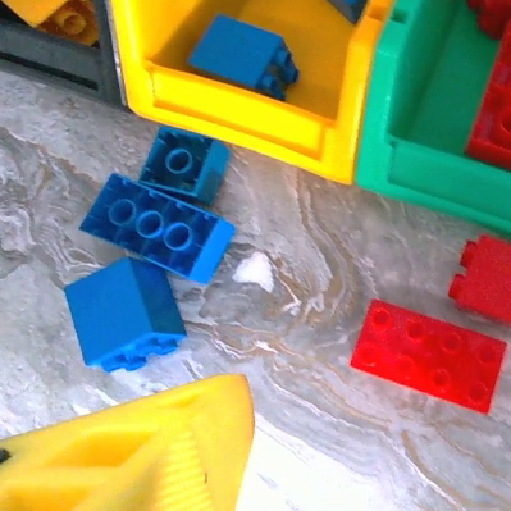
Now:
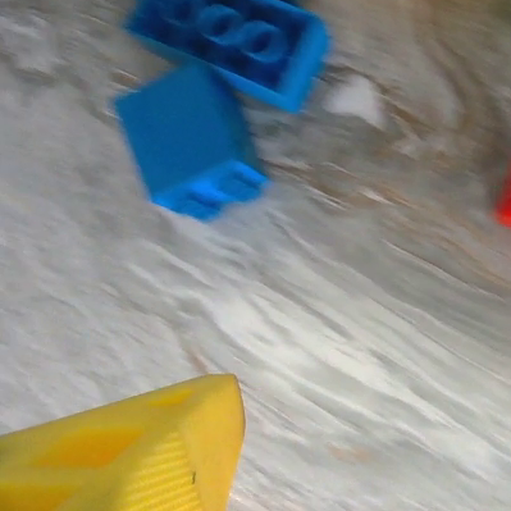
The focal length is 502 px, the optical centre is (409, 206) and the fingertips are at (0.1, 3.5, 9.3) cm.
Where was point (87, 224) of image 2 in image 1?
[45, 374]
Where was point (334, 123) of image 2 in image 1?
[238, 289]
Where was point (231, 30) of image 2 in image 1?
[157, 229]
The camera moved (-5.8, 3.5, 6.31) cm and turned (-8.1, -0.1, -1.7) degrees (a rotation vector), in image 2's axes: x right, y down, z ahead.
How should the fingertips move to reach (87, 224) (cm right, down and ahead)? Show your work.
Match in image 1: (45, 374)
Lens distortion: small
With the camera's turn undone = (45, 374) rotated by (8.1, 0.1, 1.7) degrees = (55, 288)
Disparity in y = 288 - 224 = 64 px
Pixels from centre = 288 - 206 = 82 px
Depth = (focal length × move down - pixels from centre × move ahead) / disparity = (502 × 3.5 - 82 × 6.31) / 64 = (1757 - 517.42) / 64 = 1239.58 / 64 = 19.4 cm
Right of the camera ≈ -12.6 cm
Down from the camera ≈ 0.7 cm
Offset = (right, down, depth) - fingertips = (-12.6, 0.7, 19.4) - (0.1, 3.5, 9.3) = (-12.7, -2.8, 10.1) cm
Between the fingers? no
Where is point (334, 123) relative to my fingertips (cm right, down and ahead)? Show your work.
Match in image 1: (238, 289)
Lens distortion: small
With the camera's turn undone = (238, 289) rotated by (8.1, 0.1, 1.7) degrees = (240, 212)
Disparity in x = 240 - 334 = -94 px
Pixels from centre = 240 - 409 = -169 px
Depth = (focal length × move right - pixels from centre × move ahead) / disparity = (502 × (-5.8) - (-169) × 6.31) / (-94) = (-2911.6 - (-1066.39)) / (-94) = -1845.21 / (-94) = 19.6 cm
Right of the camera = (x - centre x) × depth / focal length = (334 - 409) × 19.6 / 502 = -2.9 cm
Down from the camera = (y - centre y) × depth / focal length = (123 - 206) × 19.6 / 502 = -3.2 cm
Offset = (right, down, depth) - fingertips = (-2.9, -3.2, 19.6) - (0.1, 3.5, 9.3) = (-3.0, -6.7, 10.3) cm
Between the fingers? no
